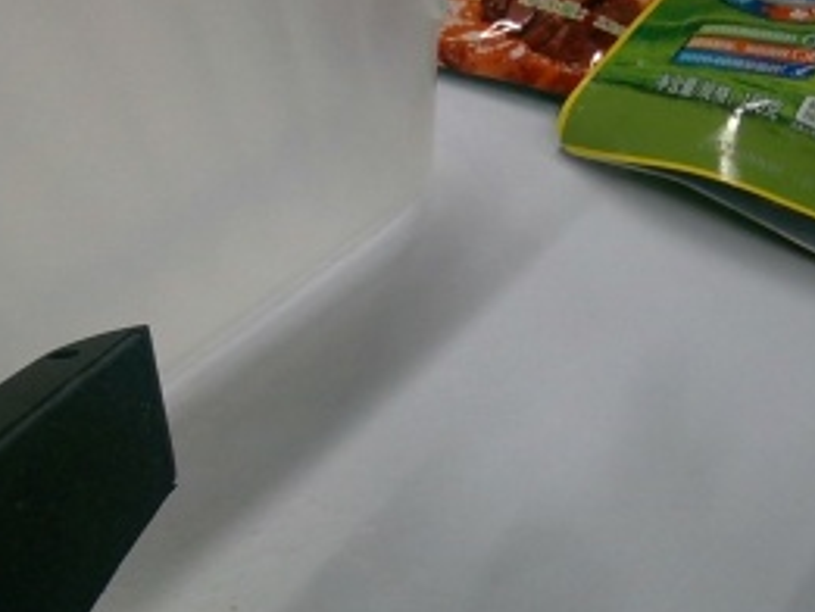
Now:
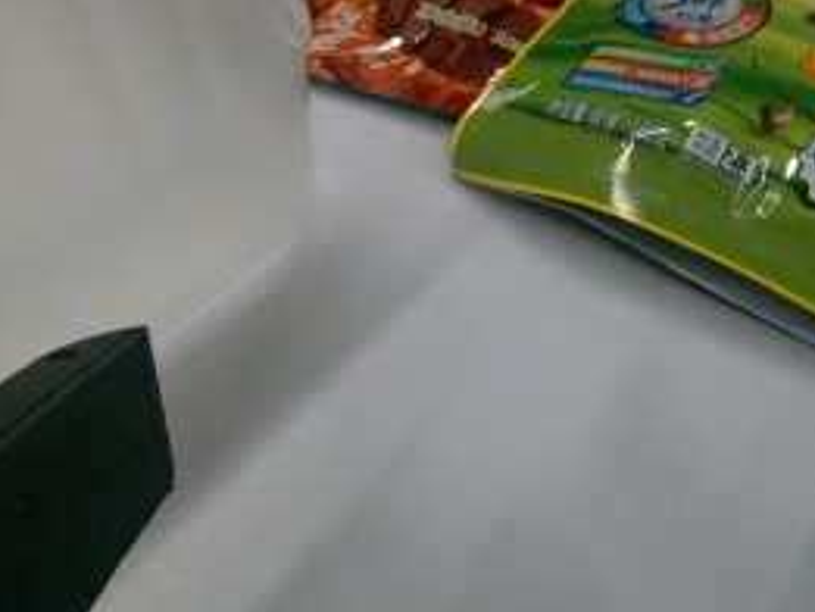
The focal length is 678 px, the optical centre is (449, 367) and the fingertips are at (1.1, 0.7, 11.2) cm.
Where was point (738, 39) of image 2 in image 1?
out of view
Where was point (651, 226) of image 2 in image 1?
[761, 193]
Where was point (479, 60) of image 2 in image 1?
[581, 44]
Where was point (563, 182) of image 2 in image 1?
[672, 153]
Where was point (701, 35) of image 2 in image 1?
[808, 12]
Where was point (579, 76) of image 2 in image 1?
[686, 53]
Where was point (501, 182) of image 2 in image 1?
[608, 155]
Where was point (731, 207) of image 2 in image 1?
out of view
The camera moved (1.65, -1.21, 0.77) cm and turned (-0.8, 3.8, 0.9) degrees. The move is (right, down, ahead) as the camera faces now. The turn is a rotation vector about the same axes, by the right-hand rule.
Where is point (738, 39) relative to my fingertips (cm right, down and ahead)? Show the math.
Same point in image 1: out of view, so can't triangulate
Estimated depth ≈ 17.6 cm
Right of the camera = (x − centre x) × depth ÷ focal length = (738 − 449) × 17.6 ÷ 678 = 7.5 cm
Down from the camera = (y − centre y) × depth ÷ focal length = (39 − 367) × 17.6 ÷ 678 = -8.5 cm
Offset = (right, down, depth) − fingertips = (7.5, -8.5, 17.6) − (1.1, 0.7, 11.2) = (6.4, -9.2, 6.4) cm
Between the fingers? no
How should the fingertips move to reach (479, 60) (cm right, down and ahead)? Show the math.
Same point in image 1: (581, 44)
Lens distortion: small
With the camera's turn undone = (581, 44) rotated by (0.8, -3.8, -0.9) degrees = (530, 34)
Shift in x = 530 − 479 = 51 px
Pixels from centre = 530 − 449 = 81 px
Depth = (focal length × move right − pixels from centre × move ahead) ÷ shift = (678 × 1.65 − 81 × 0.77) ÷ 51 = (1118.7 − 62.37) ÷ 51 = 1056.33 ÷ 51 = 20.7 cm
Right of the camera = (x − centre x) × depth ÷ focal length = (479 − 449) × 20.7 ÷ 678 = 0.9 cm
Down from the camera = (y − centre y) × depth ÷ focal length = (60 − 367) × 20.7 ÷ 678 = -9.4 cm
Offset = (right, down, depth) − fingertips = (0.9, -9.4, 20.7) − (1.1, 0.7, 11.2) = (-0.2, -10.1, 9.5) cm
Between the fingers? no
